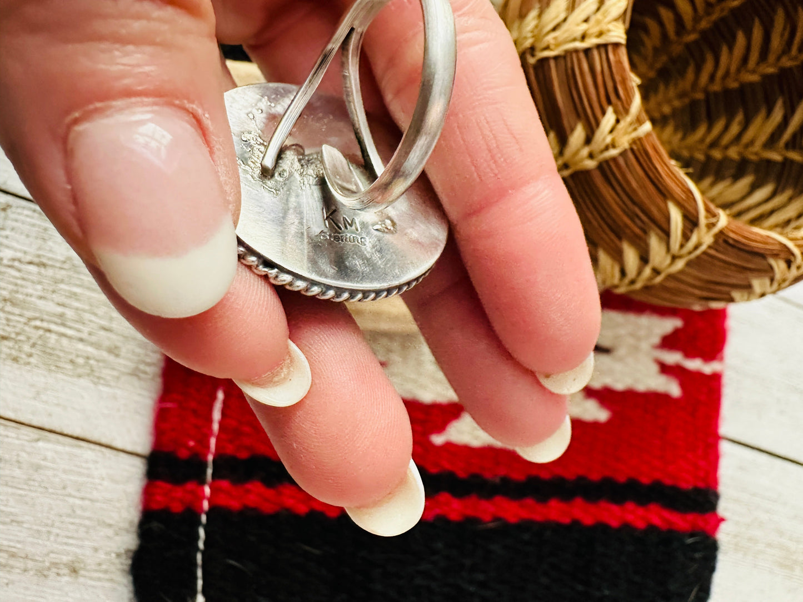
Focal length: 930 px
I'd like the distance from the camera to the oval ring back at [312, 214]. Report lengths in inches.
3.8 inches.
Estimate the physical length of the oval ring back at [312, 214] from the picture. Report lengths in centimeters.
2.8 centimeters.
